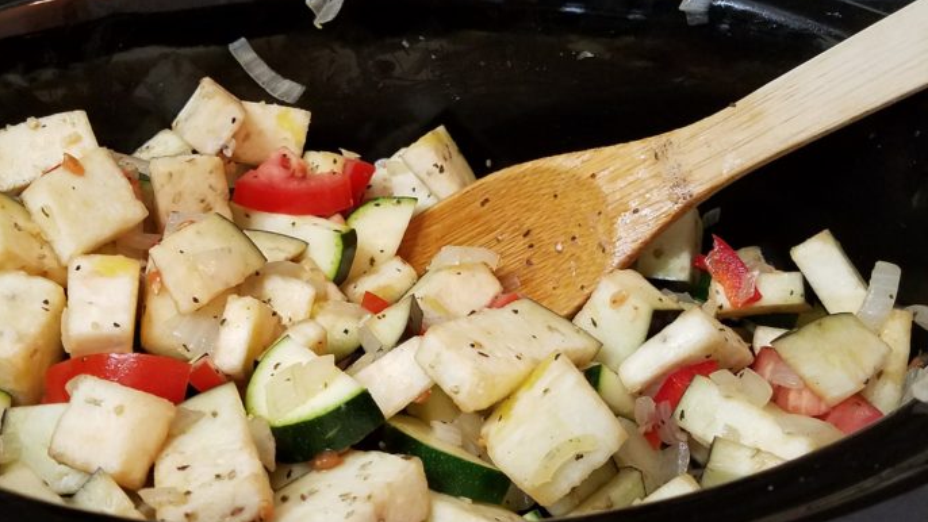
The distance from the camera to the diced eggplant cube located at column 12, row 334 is 515 mm.
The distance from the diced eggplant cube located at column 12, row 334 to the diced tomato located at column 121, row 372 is 36 mm.
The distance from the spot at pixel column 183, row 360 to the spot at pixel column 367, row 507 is 121 mm.
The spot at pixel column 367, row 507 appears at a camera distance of 436 mm.
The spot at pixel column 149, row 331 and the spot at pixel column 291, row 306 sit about 47 mm from each other.
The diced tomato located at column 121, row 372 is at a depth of 509 mm.
